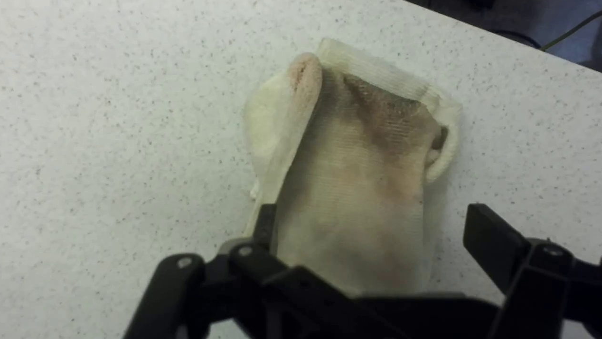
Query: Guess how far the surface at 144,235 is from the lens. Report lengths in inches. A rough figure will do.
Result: I'd estimate 10 inches.
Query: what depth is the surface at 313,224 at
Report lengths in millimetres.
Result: Roughly 225 millimetres.
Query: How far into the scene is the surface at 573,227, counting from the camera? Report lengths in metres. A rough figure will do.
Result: Approximately 0.25 metres.
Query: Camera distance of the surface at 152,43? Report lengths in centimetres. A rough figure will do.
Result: Roughly 22 centimetres from the viewpoint.
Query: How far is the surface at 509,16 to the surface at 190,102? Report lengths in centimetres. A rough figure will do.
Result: It's about 115 centimetres.
